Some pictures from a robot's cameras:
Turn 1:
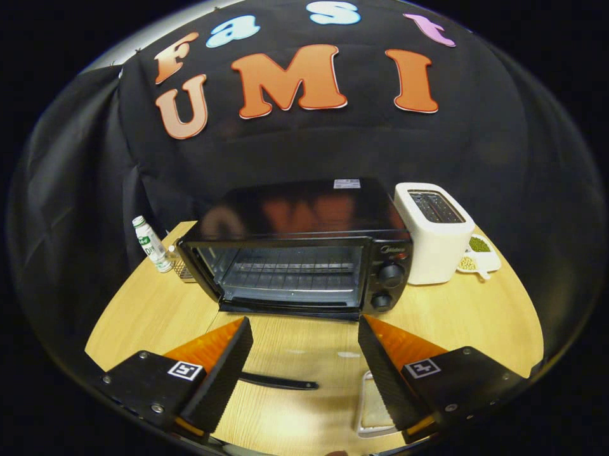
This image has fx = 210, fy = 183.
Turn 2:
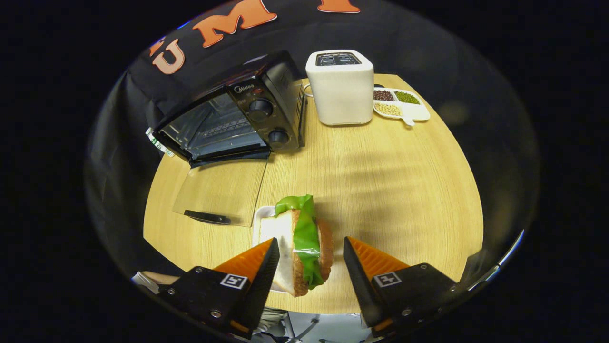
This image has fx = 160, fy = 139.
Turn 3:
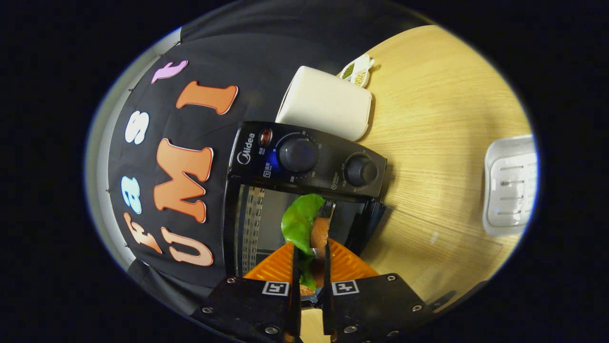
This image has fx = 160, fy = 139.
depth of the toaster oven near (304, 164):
12 centimeters
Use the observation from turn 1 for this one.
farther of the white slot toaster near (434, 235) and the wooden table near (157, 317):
the wooden table
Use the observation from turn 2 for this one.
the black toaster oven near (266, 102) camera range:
19 centimeters
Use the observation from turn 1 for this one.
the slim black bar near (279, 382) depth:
22 centimeters
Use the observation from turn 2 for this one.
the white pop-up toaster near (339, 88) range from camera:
22 centimeters
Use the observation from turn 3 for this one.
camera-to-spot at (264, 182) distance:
13 centimeters
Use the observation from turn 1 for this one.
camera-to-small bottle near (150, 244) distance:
44 centimeters
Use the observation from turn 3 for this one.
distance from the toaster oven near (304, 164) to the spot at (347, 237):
13 centimeters
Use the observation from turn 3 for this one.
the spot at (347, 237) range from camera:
19 centimeters
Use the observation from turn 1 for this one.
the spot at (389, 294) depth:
27 centimeters
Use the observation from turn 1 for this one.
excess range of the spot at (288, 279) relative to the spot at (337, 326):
7 centimeters
